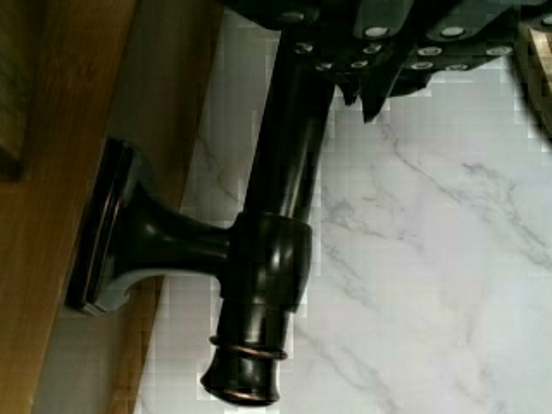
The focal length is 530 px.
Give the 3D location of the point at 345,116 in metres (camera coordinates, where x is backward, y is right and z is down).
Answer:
(-0.258, 0.034, -0.044)

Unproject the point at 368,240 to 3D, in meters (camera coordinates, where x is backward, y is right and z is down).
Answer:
(-0.248, 0.043, 0.016)

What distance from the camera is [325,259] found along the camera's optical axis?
9.69 inches

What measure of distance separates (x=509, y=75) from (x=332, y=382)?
0.556ft

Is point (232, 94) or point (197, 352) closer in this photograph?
point (197, 352)

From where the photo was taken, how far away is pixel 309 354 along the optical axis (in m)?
0.238

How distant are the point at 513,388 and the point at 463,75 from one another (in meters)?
0.147

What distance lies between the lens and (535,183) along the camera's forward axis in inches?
10.08

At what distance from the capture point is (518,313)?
24.5 cm

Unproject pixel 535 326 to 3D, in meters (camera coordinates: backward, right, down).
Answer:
(-0.245, 0.116, 0.054)

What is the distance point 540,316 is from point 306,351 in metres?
0.107

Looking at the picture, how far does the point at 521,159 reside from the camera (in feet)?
0.846

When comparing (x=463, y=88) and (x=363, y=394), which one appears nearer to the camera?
(x=363, y=394)

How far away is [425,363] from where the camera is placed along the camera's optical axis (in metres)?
0.240

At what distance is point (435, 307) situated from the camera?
0.244 m

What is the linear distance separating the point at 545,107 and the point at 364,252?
106 mm

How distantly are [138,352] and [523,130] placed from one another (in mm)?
206

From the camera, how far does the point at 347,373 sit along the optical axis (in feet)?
0.781

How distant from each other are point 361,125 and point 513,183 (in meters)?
0.076

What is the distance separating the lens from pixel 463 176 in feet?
0.837

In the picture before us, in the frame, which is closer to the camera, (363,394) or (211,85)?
(363,394)
